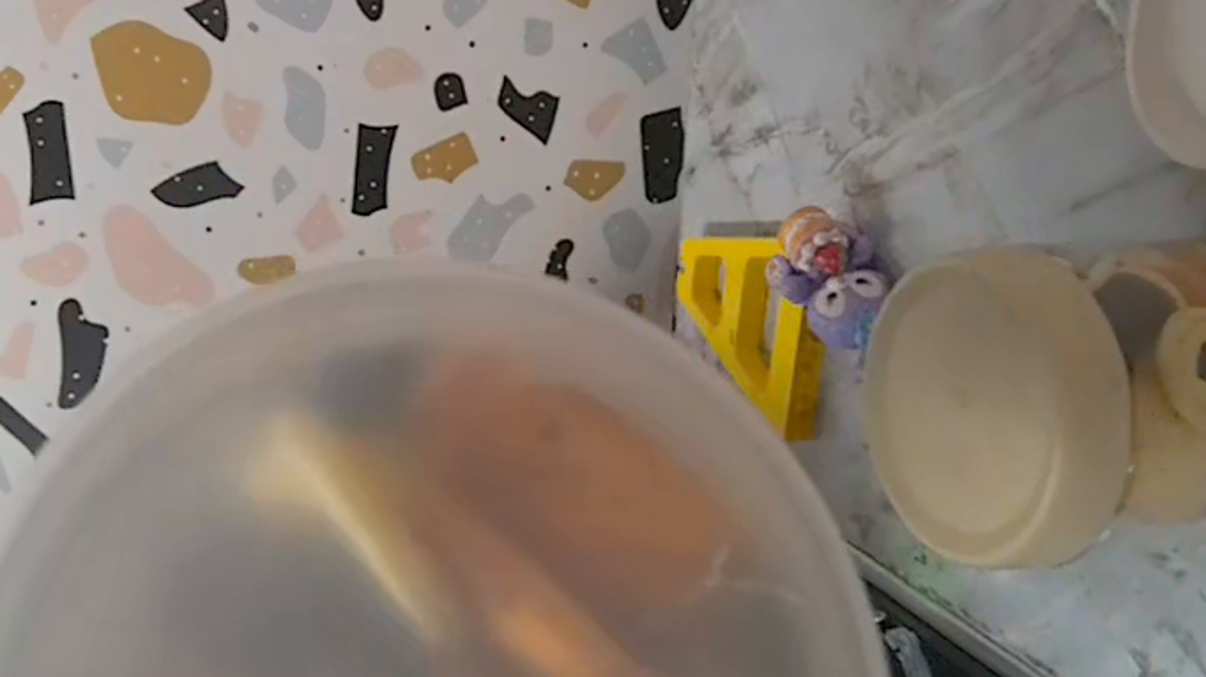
### Suppose the image is cut down the middle and the two halves trade places. Would the small purple toy at pixel (824, 273) then sit in the left-hand half?
(A) yes (B) no
A

### After the wrist spins the camera 360 degrees about its viewing axis, where does the beige round lid at pixel (989, 361) appear, left or right?
(A) right (B) left
A

